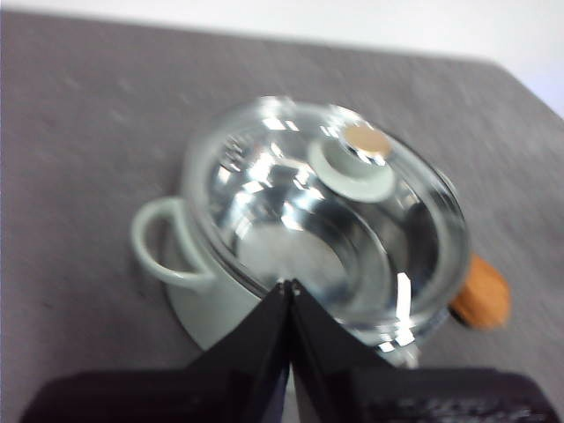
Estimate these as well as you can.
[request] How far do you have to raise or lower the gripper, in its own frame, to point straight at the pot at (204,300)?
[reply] Down: 86 mm.
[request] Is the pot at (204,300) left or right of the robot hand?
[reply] Left.
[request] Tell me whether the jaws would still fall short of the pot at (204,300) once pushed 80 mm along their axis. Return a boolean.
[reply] true
